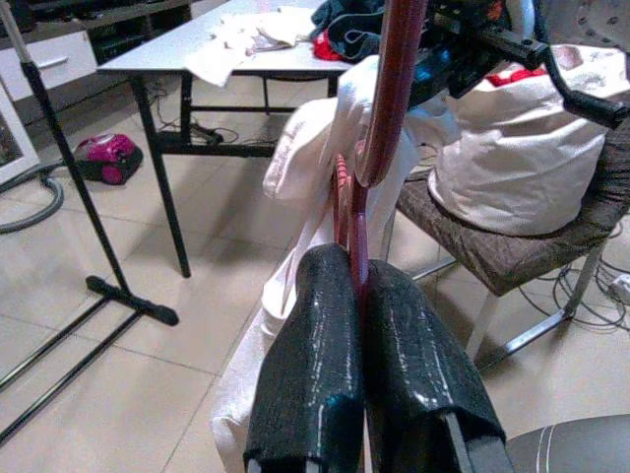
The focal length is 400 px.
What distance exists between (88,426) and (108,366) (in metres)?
0.163

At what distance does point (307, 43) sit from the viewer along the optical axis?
1.063m

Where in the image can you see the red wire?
[394,89]

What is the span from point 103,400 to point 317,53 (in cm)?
100.3

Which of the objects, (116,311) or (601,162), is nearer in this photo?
(601,162)

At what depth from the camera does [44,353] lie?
1084 mm

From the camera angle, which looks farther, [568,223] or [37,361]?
[37,361]

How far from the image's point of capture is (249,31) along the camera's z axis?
1029mm

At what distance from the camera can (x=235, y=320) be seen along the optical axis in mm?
1187

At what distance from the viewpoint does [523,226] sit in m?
0.830

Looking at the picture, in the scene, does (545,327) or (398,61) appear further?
(545,327)

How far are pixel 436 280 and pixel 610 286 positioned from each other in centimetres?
55.0

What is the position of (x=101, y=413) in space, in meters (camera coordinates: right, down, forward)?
(-0.526, 0.430, 0.964)

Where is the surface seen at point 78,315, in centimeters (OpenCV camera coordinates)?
(-72.4, 24.0, 119.7)

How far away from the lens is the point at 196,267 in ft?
4.485

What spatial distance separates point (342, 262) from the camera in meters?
0.084

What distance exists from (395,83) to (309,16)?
4.021 ft

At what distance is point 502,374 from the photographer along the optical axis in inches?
42.35
